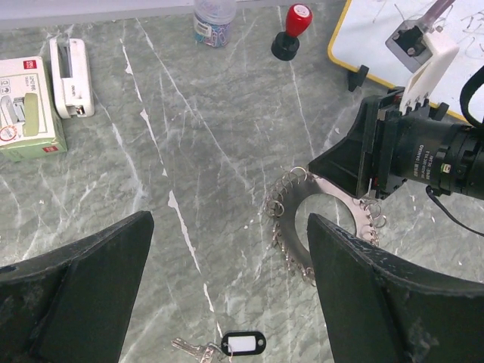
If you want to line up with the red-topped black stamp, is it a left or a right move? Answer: right
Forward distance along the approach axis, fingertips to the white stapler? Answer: 9.7 inches
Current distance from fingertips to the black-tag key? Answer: 8.6 inches
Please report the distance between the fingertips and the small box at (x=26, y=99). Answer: 11.8 inches
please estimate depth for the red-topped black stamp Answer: 16.7 inches
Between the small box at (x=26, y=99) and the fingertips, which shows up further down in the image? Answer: the fingertips
